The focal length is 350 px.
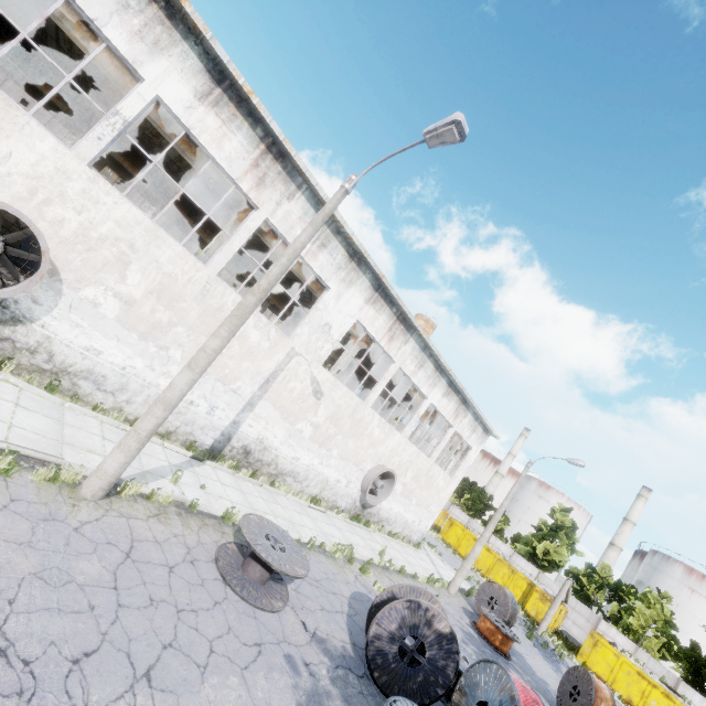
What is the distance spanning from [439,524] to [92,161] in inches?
1802

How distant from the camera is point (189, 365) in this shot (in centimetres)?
747

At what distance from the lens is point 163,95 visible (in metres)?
9.34

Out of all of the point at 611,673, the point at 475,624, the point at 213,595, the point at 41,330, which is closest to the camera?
the point at 213,595

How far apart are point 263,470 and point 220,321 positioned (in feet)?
22.4

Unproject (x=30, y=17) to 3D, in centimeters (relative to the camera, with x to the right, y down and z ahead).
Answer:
(-1458, -1517, 1595)

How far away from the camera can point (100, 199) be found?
30.2 ft

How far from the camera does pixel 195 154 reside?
41.4 feet

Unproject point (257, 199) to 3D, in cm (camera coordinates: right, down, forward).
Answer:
(-312, -504, 1155)

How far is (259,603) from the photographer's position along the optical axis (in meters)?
7.53

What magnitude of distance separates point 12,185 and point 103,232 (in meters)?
1.86

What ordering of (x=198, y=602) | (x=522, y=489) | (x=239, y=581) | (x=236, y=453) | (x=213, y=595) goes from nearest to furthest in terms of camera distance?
(x=198, y=602) < (x=213, y=595) < (x=239, y=581) < (x=236, y=453) < (x=522, y=489)

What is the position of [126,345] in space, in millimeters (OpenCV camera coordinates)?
(-6798, -215, 10586)

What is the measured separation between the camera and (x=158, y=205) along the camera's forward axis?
25.3m

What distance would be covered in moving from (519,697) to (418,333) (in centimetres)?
1362

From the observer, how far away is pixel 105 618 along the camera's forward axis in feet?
16.5

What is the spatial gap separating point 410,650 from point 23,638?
719cm

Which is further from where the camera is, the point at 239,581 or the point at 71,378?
the point at 71,378

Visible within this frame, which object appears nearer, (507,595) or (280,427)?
(280,427)

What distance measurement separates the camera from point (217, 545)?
8539mm

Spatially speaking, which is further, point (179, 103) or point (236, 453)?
point (236, 453)

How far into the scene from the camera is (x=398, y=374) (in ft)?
74.9

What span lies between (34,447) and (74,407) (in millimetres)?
2667
